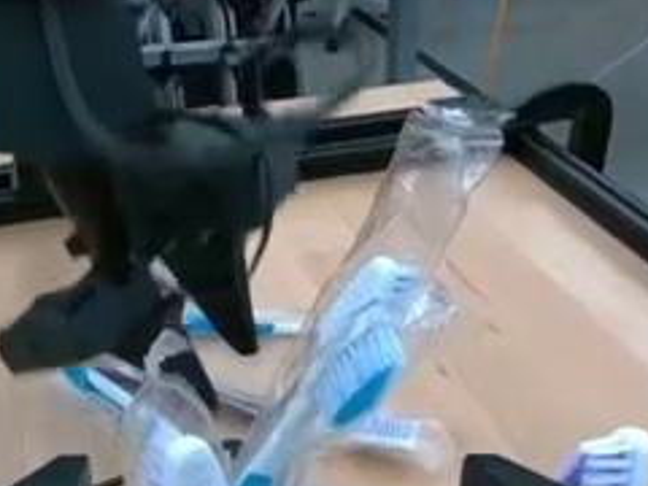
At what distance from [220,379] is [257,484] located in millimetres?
241

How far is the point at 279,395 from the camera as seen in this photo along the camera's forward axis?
0.228m

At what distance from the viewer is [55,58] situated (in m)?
0.302

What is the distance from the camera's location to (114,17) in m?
0.310

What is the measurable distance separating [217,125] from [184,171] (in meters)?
0.025

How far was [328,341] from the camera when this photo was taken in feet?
0.687

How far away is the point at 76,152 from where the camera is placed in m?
0.326

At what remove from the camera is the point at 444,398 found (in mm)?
463

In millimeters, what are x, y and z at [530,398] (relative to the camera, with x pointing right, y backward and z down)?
(104, -465, 81)

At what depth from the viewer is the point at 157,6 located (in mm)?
2231

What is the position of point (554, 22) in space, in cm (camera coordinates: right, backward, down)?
(95.2, -401.6, -91.9)

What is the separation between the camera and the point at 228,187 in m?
0.370

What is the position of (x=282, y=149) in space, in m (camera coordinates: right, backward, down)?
(-0.019, -0.372, -0.038)

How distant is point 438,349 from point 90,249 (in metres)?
0.217

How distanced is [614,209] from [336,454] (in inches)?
11.77

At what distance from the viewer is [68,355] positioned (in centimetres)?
33.9
